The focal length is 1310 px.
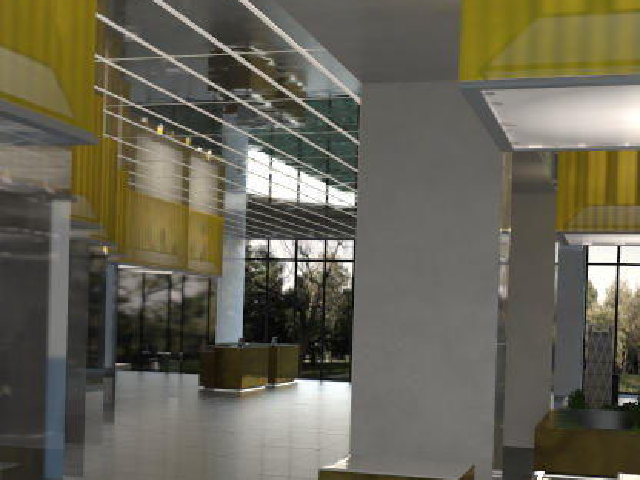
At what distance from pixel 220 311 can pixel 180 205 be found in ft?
46.7

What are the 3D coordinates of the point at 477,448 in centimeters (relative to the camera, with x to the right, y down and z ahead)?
(174, 239, 1549)

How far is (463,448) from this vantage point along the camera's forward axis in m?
15.5

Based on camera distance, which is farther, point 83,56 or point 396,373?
point 396,373

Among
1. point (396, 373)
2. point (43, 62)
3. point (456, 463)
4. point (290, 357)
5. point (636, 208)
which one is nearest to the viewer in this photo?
point (43, 62)

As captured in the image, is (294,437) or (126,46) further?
(294,437)

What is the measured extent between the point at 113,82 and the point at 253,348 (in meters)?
28.5

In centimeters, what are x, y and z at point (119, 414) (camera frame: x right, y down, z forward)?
(-501, 437, 3258)

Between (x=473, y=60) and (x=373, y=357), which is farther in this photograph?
(x=373, y=357)

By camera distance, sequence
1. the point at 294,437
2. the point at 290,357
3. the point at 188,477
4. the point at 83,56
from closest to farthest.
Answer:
the point at 83,56 → the point at 188,477 → the point at 294,437 → the point at 290,357

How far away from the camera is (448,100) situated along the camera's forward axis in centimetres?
1581

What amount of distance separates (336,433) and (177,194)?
31.3ft

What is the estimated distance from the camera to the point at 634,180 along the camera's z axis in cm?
2309

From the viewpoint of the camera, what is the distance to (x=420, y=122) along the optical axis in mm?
15858

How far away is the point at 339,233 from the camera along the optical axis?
52027 millimetres

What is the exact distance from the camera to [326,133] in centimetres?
2414

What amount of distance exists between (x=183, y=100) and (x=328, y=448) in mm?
8852

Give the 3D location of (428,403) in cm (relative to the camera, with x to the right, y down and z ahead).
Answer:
(121, 190, 1564)

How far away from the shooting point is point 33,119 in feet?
28.7

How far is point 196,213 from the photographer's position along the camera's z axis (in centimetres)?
4209

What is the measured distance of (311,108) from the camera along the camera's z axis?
2168 cm

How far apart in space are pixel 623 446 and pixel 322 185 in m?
12.5

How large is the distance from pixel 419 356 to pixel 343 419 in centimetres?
1913
